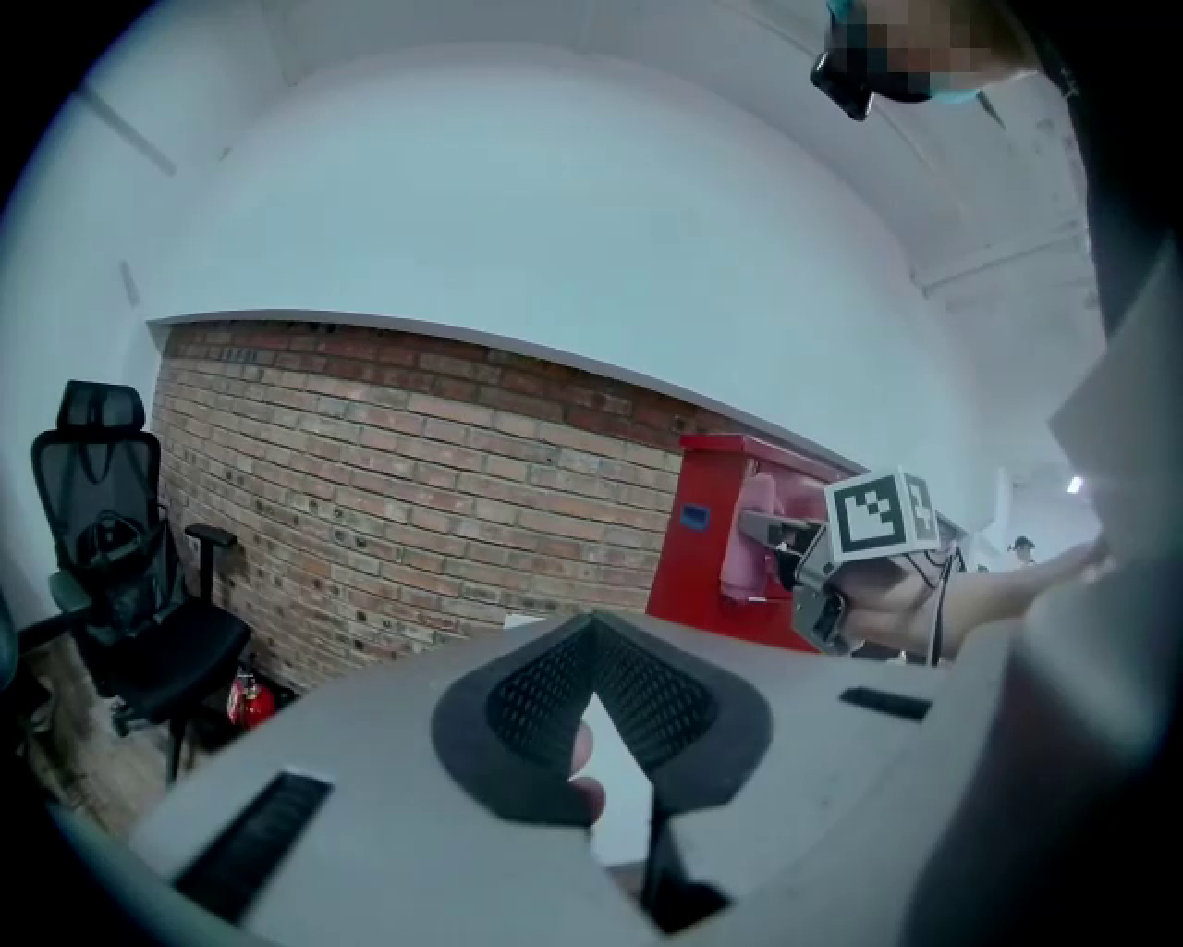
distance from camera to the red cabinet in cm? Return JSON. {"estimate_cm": 36.4}
